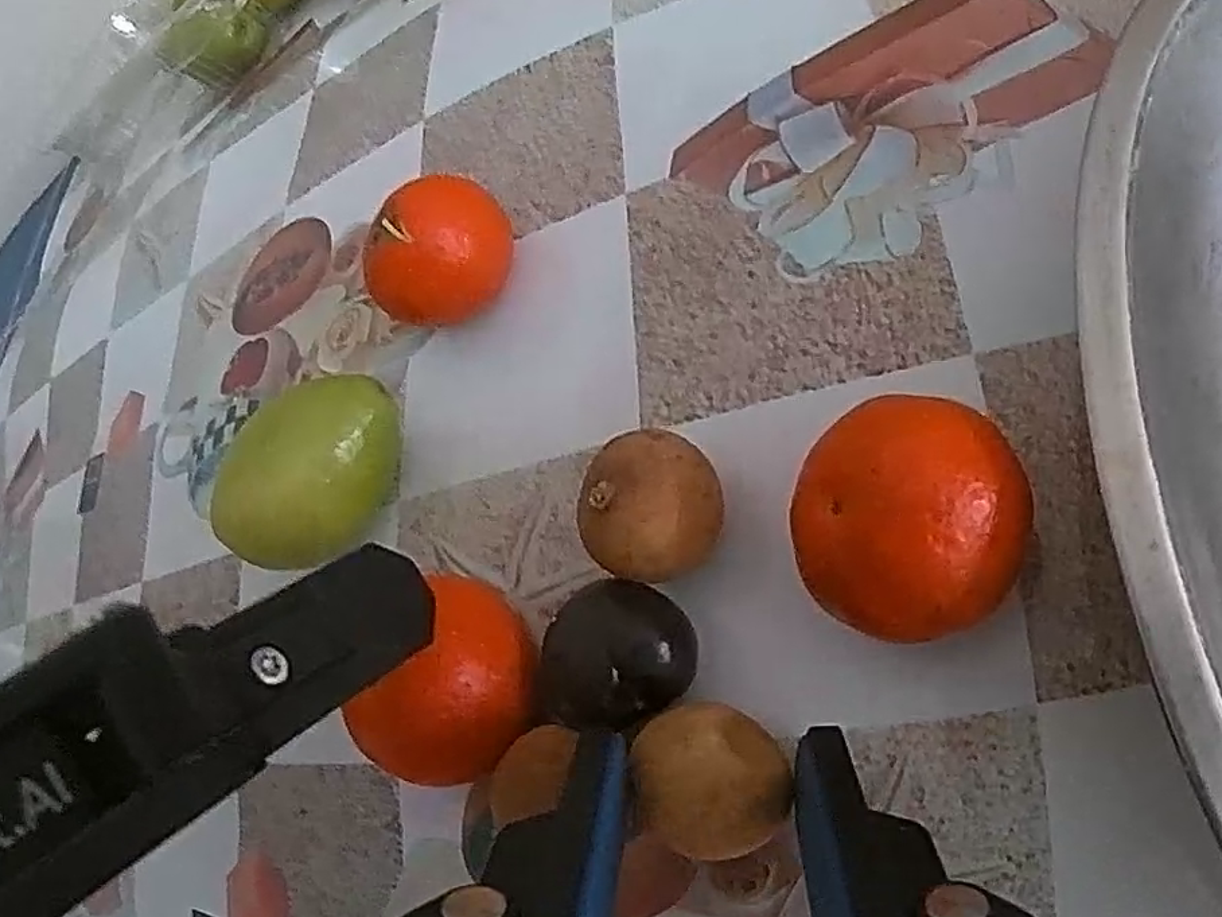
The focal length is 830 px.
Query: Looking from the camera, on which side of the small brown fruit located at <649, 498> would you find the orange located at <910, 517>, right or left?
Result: Right.
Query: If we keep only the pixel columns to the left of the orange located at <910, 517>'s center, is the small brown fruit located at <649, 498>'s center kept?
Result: Yes.
